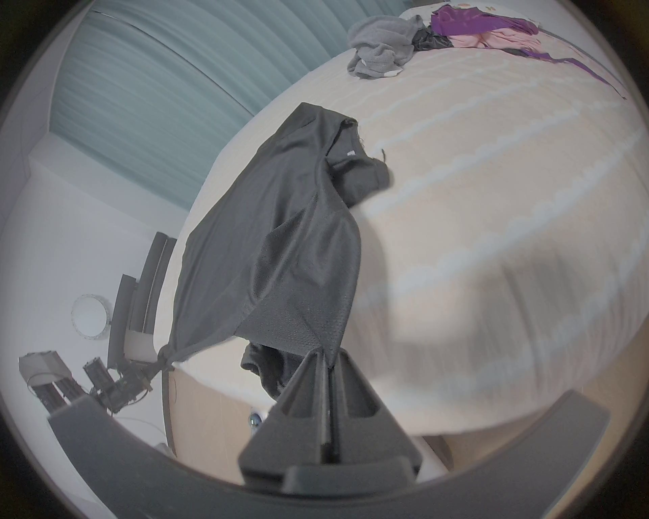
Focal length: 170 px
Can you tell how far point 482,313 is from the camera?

Depth: 8.2 cm.

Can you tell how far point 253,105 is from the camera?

Depth: 107.4 cm.

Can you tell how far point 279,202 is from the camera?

Depth: 22.1 cm.

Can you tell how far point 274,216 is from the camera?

Depth: 21.2 cm.

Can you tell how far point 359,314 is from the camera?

Depth: 12.7 cm.

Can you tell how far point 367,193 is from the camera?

Depth: 16.0 cm.

